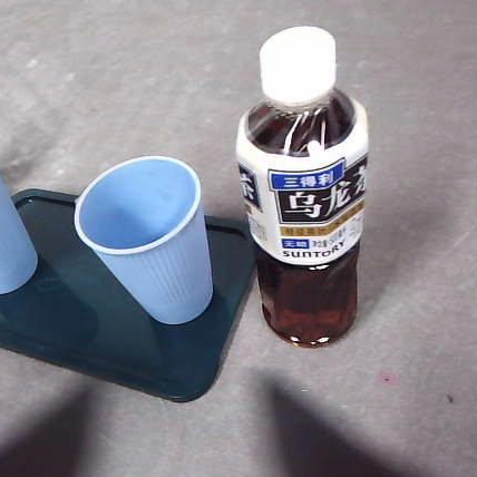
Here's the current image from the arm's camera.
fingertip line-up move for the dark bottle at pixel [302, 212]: 6.0 centimetres right, 0.9 centimetres up.
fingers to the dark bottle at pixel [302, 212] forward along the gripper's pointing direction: 13.0 centimetres.
